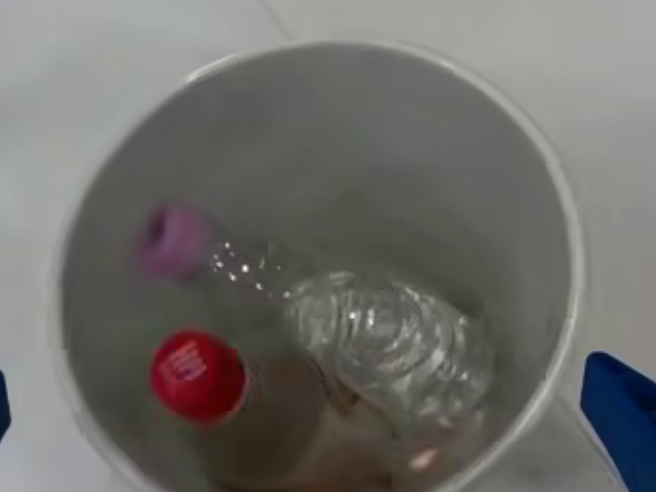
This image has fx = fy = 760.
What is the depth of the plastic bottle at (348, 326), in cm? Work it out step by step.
Physical size ≈ 19.0 cm
Edges: (151, 222), (482, 398)
Size in the image = sqrt((482 - 151)^2 + (398 - 222)^2) = 375 px
Distance = focal length * physical size / size in the image = 760 * 19.0 / 375 = 38.5 cm
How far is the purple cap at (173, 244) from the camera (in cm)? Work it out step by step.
Physical size ≈ 3.4 cm
Edges: (165, 276), (184, 207)
Size in the image = sqrt((184 - 165)^2 + (276 - 207)^2) = 72 px
Distance = focal length * physical size / size in the image = 760 * 3.4 / 72 = 35.9 cm
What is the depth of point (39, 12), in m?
0.719
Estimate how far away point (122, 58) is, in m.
0.668
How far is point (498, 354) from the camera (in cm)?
39.5
